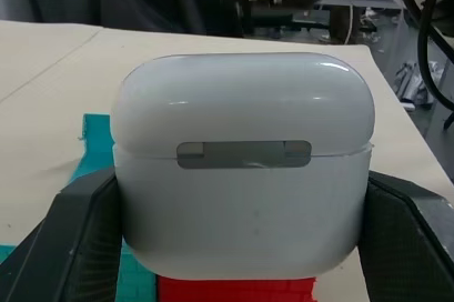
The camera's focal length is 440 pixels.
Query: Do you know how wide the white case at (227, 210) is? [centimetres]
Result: 5.0
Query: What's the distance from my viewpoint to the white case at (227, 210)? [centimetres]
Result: 8.6
